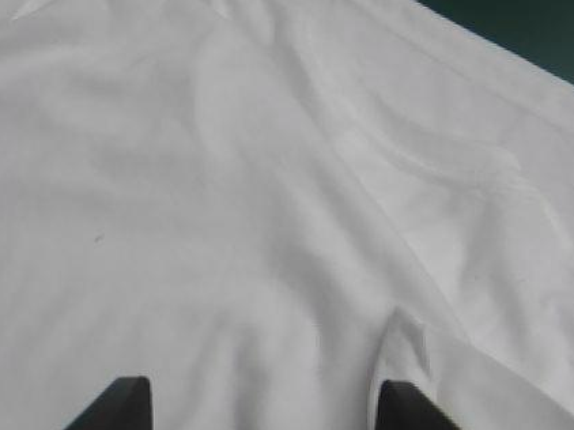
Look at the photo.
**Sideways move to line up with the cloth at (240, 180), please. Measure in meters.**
Left 0.010 metres

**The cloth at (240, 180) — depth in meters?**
0.354 metres

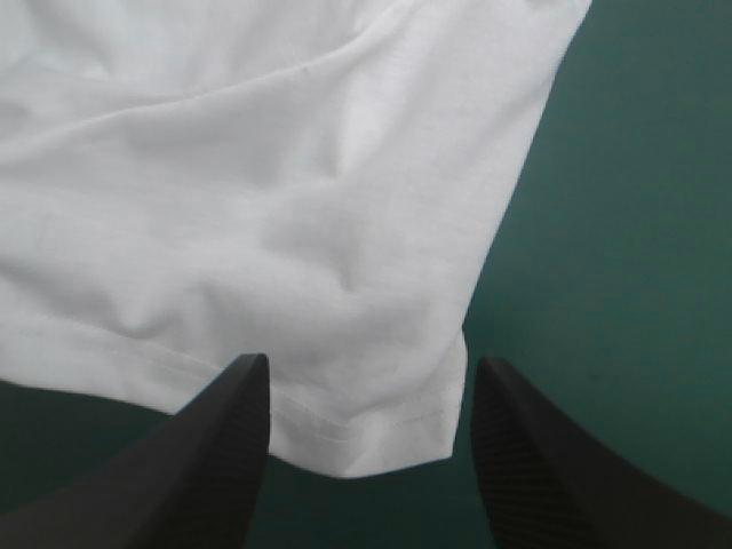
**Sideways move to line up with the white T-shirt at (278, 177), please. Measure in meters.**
Left 0.030 metres

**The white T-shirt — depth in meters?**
0.185 metres

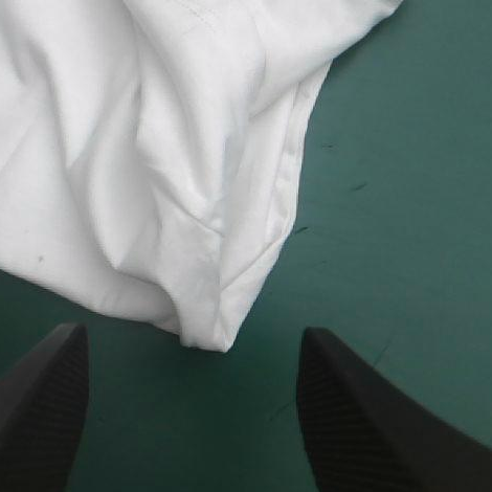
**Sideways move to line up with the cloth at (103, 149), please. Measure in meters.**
Left 0.038 metres

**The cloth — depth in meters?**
0.220 metres

